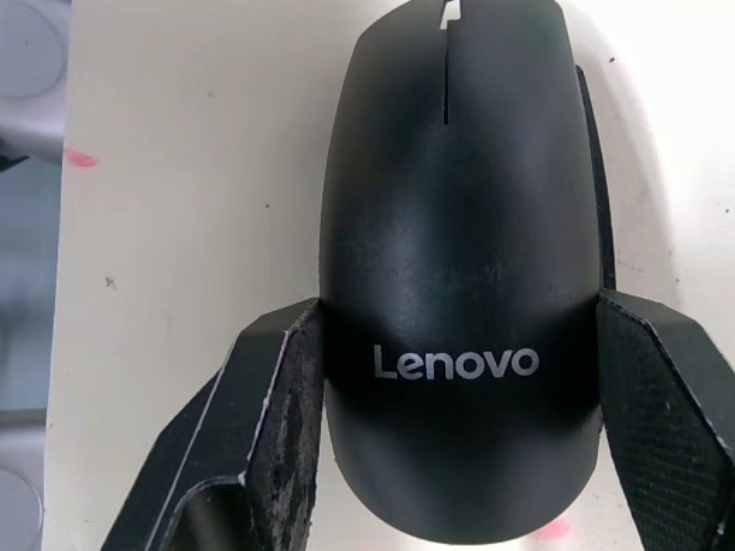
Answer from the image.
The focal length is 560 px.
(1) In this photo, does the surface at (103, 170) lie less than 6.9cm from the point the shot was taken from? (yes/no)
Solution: no
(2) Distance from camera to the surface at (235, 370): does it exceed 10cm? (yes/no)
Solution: no
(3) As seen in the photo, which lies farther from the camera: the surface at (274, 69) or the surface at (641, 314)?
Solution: the surface at (274, 69)
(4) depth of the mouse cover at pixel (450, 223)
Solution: 9cm
